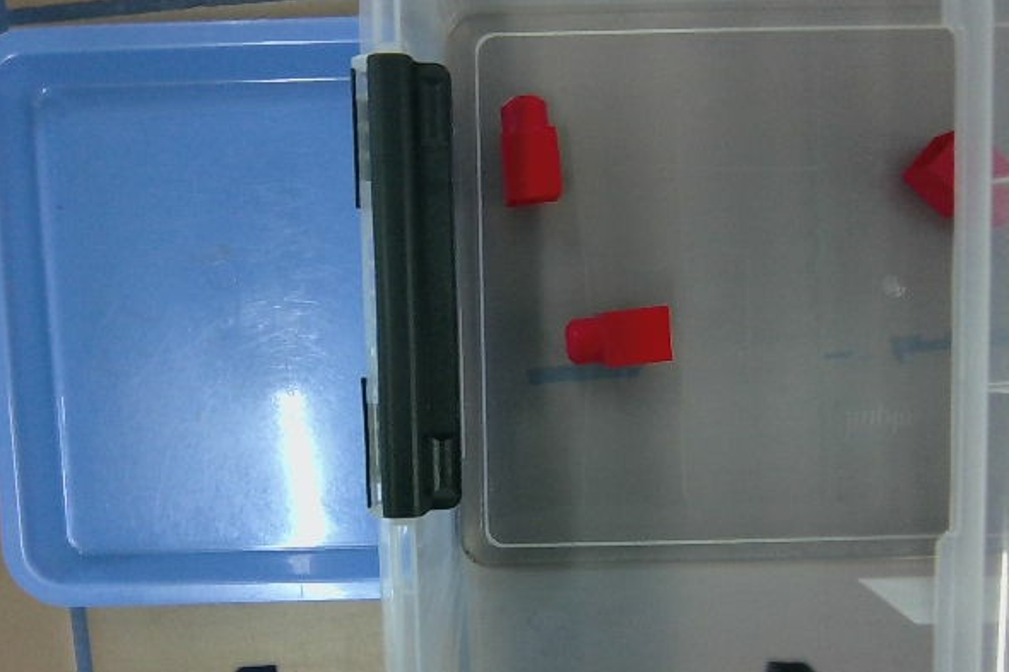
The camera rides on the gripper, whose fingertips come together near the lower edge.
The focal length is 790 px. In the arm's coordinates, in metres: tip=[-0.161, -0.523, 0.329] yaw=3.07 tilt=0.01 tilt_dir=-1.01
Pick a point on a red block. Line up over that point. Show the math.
Red block: at (619, 339)
Spot straight below the gripper: (491, 429)
Error right in the image ≈ 0.071 m
Error up in the image ≈ 0.056 m
Image right, in the arm's axes = (cos(yaw), sin(yaw)) = (cos(3.07), sin(3.07)) = (-0.997, 0.072)
Image up, in the arm's axes = (-sin(yaw), cos(yaw)) = (-0.072, -0.997)
Move = error right × image right + error up × image up = 0.071 × (-0.997, 0.072) + 0.056 × (-0.072, -0.997) = (-0.075, -0.051) m
Target = tip + move = (-0.161, -0.523) + (-0.075, -0.051) = (-0.236, -0.574) m
Distance to move = √((-0.075)² + (-0.051)²) = 0.091 m
Lined up before moving (within 0.02 m)? 0.091 ≥ 0.02, so no
